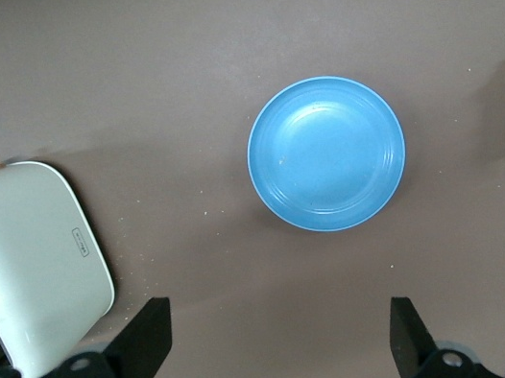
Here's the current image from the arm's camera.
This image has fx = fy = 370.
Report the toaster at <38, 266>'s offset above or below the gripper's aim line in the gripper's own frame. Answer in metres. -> 0.064m down
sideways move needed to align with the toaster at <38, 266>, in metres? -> 0.270m to the left
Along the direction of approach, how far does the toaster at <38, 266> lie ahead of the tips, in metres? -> 0.217m
